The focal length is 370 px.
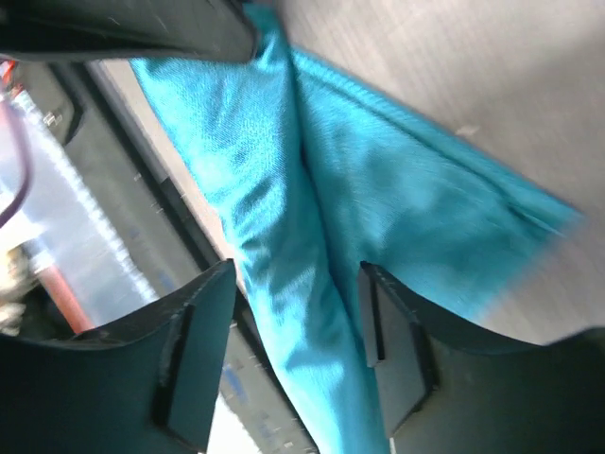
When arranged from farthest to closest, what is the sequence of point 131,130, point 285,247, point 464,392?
point 131,130
point 285,247
point 464,392

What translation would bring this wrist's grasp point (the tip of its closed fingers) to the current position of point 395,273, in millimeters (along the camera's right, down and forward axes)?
(41, 2, 4)

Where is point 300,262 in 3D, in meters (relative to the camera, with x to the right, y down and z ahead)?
(-0.002, 0.014, 0.149)

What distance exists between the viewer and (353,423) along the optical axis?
16.7cm

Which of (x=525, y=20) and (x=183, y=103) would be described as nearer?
(x=525, y=20)

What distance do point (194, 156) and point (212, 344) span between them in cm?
7.1

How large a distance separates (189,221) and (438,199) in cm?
19.7

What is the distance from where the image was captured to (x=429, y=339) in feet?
0.236

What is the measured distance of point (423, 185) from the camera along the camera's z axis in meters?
0.129

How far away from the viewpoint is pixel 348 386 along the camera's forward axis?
0.530ft

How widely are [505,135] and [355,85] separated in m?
0.050

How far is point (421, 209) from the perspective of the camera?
5.24 inches

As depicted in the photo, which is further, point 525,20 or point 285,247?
point 285,247

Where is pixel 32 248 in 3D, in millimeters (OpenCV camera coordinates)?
(-473, 38, 638)

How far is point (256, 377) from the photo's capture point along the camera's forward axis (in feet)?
0.982

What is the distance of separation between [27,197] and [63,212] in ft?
0.410

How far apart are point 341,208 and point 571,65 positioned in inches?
3.38

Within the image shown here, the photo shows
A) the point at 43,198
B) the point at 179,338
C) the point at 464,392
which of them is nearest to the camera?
the point at 464,392

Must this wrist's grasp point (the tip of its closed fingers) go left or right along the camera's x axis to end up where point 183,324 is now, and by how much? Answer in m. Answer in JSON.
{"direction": "left", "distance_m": 0.026}

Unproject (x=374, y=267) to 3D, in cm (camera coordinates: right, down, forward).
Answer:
(2.6, 1.5, 13.7)

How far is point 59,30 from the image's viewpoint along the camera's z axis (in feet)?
0.356

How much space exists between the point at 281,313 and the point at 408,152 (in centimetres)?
8.0

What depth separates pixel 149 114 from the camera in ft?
0.716

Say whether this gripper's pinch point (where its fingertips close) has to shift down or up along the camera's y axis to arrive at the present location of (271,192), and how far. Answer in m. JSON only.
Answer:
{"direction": "up", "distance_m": 0.031}

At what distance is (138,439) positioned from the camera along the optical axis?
0.071 metres

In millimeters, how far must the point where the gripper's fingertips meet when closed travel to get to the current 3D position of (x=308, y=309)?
17

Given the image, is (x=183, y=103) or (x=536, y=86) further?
(x=183, y=103)
